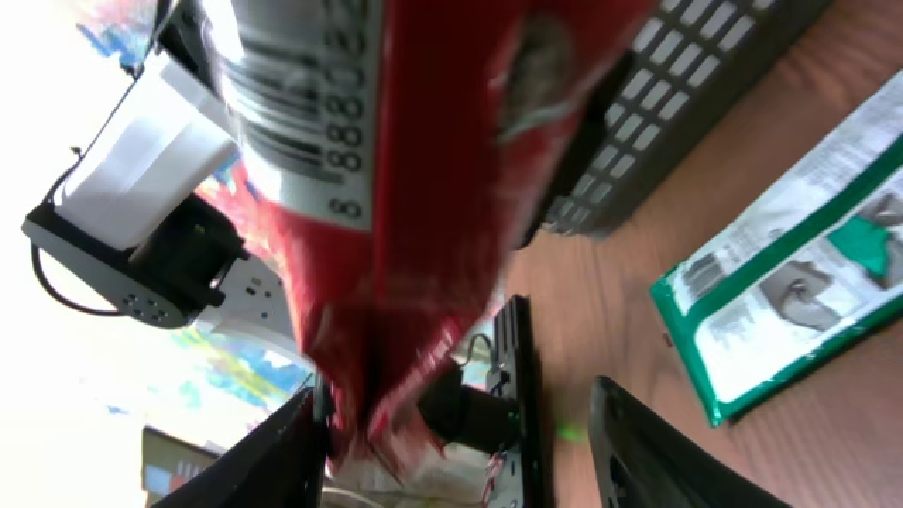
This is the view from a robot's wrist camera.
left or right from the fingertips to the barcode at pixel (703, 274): Right.
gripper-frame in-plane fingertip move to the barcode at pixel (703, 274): 19.9cm to the right and 9.3cm down.
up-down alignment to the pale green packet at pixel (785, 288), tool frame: 6.8cm down.
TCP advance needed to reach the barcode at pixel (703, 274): 24.8cm.
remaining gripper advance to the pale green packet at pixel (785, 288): 17.9cm.
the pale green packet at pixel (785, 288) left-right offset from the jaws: 21.1cm to the right.
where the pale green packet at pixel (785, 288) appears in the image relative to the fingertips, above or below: Above.
